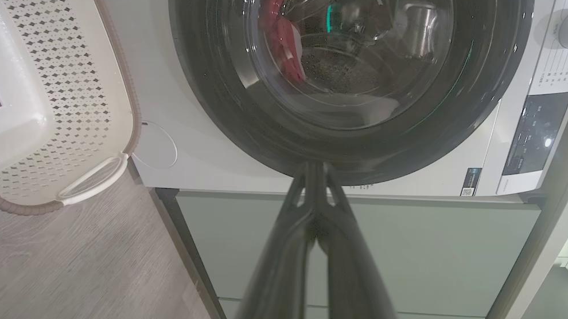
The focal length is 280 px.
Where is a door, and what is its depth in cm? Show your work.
Pixel: (490, 23)
Edges: (181, 61), (519, 61)
Span in the image = 519 - 181 = 338 px
Real span: about 50.8 cm
Distance = focal length * real span / span in the image = 280 * 50.8 / 338 = 42.1 cm
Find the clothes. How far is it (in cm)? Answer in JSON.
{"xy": [281, 23], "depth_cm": 52.9}
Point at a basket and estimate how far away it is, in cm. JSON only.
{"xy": [42, 23], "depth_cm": 39.6}
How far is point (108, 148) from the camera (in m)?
0.44
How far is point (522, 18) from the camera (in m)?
0.37
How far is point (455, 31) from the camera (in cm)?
41.4
